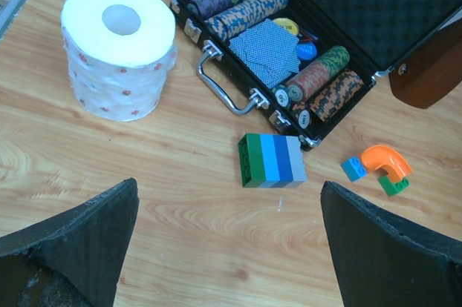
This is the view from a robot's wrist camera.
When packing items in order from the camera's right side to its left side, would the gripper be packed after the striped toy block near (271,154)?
yes

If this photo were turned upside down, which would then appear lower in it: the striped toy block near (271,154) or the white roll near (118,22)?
the white roll

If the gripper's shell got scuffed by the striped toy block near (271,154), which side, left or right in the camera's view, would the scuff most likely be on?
right

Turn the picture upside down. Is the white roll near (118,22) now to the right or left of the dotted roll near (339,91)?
right

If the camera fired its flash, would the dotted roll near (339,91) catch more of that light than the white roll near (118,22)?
no

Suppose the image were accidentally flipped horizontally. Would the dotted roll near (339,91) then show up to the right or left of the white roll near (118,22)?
left

